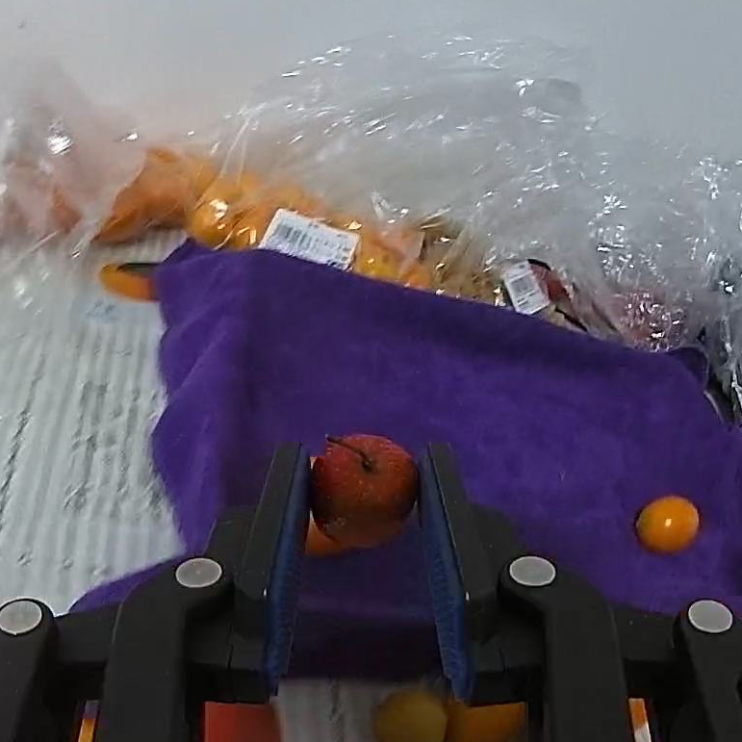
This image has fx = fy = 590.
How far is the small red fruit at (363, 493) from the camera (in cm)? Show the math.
Actual size ≈ 2.4 cm
Edge pixels: (361, 548), (366, 435)
Size in the image = sqrt((366 - 361)^2 + (548 - 435)^2) = 113 px
Depth = focal length * actual size / size in the image = 590 * 2.4 / 113 = 12.5 cm
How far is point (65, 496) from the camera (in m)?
0.20
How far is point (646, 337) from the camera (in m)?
0.44
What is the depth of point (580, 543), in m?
0.27
